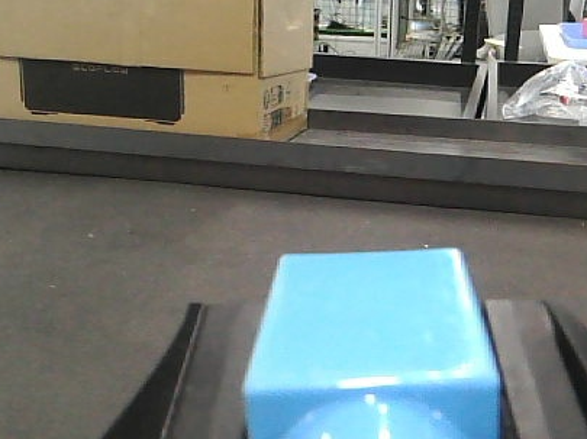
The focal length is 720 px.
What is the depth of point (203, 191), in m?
0.968
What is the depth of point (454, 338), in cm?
9.1
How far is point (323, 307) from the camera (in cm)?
9.9
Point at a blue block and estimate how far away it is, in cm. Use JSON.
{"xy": [371, 345], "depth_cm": 9.1}
